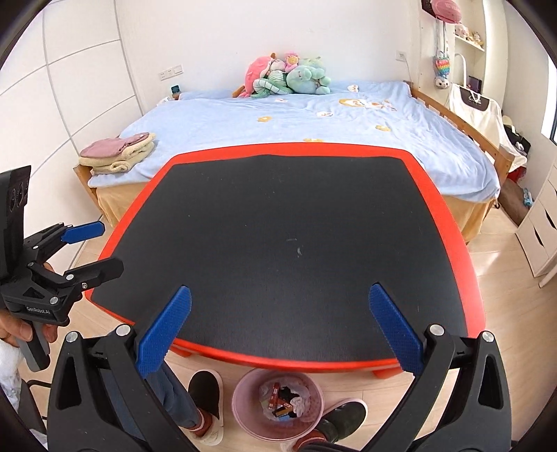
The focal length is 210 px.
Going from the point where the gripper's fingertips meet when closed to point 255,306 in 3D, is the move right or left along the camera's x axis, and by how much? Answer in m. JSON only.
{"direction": "left", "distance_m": 0.031}

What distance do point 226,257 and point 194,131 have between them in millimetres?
844

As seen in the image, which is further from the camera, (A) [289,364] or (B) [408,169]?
(B) [408,169]

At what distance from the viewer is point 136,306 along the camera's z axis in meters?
0.270

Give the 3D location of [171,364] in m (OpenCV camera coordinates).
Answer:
(-0.392, 0.509, 0.590)

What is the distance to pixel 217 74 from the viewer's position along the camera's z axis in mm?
1334

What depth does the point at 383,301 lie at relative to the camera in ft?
0.300

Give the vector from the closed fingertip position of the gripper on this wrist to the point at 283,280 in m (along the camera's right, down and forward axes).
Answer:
(0.005, 0.038, 0.155)

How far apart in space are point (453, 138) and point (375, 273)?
86.7cm

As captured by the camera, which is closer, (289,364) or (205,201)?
(289,364)

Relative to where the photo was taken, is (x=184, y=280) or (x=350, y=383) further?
(x=350, y=383)

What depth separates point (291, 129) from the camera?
0.773 meters

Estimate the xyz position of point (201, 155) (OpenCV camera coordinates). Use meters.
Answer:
(-0.225, -0.204, 0.575)

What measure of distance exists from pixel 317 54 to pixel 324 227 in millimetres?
1473

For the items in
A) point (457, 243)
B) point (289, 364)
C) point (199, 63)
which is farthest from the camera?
point (199, 63)

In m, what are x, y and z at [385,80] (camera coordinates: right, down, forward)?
(0.794, -1.076, 1.172)

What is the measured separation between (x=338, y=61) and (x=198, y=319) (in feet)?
5.472

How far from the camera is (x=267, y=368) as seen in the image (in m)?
0.216

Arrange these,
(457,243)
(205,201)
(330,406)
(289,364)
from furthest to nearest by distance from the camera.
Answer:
1. (330,406)
2. (205,201)
3. (457,243)
4. (289,364)

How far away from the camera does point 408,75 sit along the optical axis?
107.4cm

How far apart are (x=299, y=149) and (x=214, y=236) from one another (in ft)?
1.053

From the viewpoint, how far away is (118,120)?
4.209 feet

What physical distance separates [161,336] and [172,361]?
0.769m

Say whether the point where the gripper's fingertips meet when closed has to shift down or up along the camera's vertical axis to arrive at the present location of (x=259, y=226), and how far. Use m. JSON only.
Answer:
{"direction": "up", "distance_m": 0.036}

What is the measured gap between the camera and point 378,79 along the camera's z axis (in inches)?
46.41

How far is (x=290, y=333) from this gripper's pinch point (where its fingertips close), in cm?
13.9

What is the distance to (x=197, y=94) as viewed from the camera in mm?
1410
